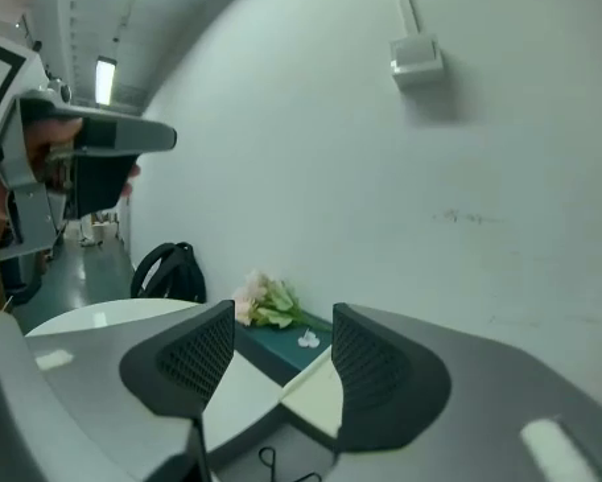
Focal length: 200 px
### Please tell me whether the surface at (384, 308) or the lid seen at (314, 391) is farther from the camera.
The surface at (384, 308) sits farther back.

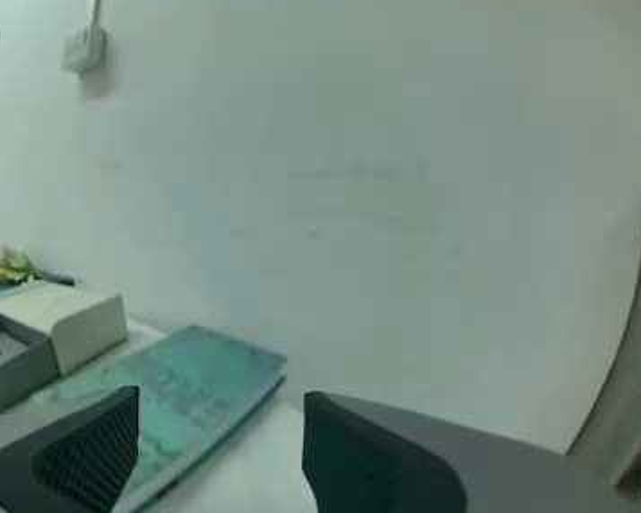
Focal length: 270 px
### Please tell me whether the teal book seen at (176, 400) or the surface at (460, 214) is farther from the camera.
The surface at (460, 214) sits farther back.

